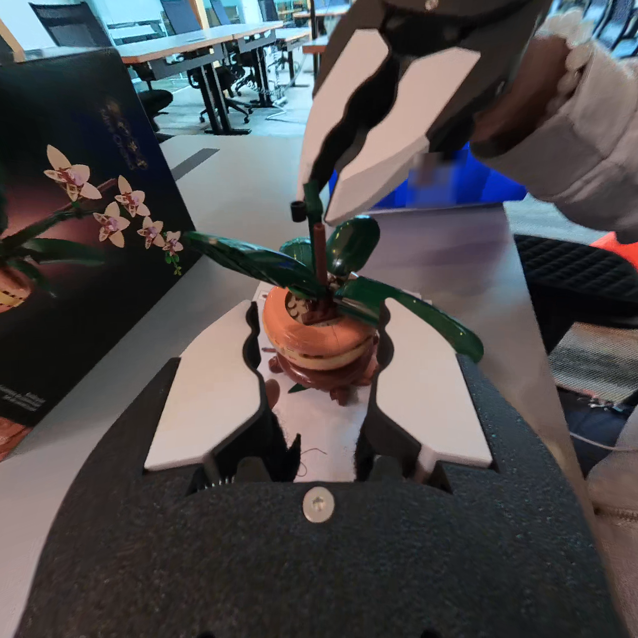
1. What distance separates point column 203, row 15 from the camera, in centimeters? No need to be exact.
331 cm
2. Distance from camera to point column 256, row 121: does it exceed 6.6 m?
No
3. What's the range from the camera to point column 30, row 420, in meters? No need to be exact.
0.20 m
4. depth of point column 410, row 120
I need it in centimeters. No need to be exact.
12 cm
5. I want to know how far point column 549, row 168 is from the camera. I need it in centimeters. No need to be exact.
20 cm
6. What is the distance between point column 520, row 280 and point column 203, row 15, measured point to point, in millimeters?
5060 mm
